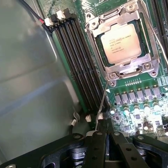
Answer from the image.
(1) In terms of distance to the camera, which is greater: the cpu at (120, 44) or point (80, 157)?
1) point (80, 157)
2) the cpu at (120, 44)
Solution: 2)
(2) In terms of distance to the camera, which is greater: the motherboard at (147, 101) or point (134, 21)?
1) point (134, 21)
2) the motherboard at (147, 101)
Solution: 2)
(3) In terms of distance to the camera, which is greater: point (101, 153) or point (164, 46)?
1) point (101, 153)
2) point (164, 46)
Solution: 2)
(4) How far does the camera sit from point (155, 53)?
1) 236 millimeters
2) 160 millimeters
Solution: 2)
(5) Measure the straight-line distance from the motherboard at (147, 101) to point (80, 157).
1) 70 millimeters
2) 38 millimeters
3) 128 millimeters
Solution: 3)
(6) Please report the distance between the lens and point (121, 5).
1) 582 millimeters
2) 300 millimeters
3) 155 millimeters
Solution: 3)
